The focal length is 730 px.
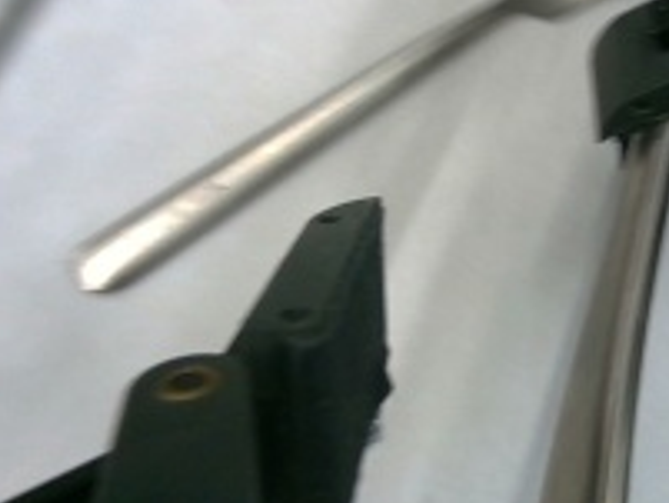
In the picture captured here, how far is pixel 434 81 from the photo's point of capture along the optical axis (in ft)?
0.627

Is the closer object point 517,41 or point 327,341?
point 327,341

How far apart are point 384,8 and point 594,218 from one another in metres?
0.081

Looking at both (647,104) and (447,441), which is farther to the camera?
(447,441)

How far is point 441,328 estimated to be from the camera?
186 millimetres

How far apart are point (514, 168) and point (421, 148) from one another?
2.6 cm

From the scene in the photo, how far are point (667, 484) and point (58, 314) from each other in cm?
15.8

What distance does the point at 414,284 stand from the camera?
0.186 metres

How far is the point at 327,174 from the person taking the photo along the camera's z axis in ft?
0.618

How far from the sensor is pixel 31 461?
7.12 inches

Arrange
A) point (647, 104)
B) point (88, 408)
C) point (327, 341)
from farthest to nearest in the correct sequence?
point (88, 408) > point (647, 104) > point (327, 341)

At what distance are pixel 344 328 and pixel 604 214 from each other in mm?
132

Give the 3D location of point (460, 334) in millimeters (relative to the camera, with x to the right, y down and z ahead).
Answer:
(33, 21, 186)

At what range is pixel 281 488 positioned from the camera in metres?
0.076

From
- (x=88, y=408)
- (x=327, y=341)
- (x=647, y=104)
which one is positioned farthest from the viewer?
(x=88, y=408)

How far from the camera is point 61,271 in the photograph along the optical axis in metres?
0.185

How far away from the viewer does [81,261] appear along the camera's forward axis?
0.185 metres

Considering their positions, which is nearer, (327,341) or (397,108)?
(327,341)

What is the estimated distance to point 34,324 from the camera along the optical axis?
184 mm

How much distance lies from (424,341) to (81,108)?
0.332 ft

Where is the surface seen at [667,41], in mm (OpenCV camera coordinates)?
(62, -39, 124)

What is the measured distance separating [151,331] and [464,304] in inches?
2.98

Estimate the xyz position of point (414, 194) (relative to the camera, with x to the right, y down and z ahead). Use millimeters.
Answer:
(21, -15, 189)
